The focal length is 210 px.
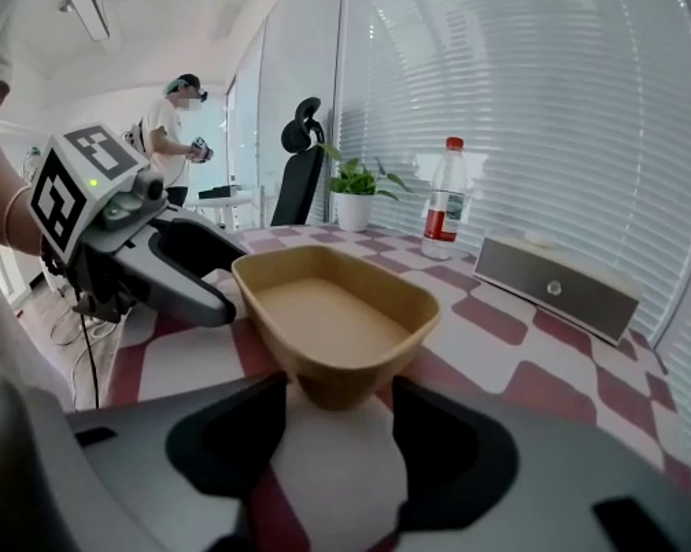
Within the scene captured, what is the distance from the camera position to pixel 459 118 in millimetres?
405

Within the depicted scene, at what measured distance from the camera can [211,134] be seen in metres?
2.487

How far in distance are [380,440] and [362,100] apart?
2.915ft

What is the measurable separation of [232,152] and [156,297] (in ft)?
10.990

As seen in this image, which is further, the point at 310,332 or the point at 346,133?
the point at 346,133

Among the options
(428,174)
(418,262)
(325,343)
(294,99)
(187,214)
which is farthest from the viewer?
(294,99)

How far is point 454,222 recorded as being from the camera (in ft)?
1.166

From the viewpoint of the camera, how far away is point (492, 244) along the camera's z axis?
0.279m

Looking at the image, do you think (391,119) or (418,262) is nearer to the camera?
(418,262)

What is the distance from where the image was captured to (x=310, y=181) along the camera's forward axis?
0.594 meters

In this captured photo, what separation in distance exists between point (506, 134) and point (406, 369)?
529 mm

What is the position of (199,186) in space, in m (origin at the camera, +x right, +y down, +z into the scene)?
(-2.307, -1.424, 2.723)

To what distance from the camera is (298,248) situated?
225 mm

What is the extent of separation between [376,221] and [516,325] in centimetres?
58.7

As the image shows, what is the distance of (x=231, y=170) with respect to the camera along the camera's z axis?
277.7 cm

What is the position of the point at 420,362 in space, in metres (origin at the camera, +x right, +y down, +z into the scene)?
(0.056, 0.065, 0.144)

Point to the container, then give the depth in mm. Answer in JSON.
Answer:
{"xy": [336, 318], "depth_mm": 151}

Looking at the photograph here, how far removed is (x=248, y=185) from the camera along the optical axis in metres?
1.970
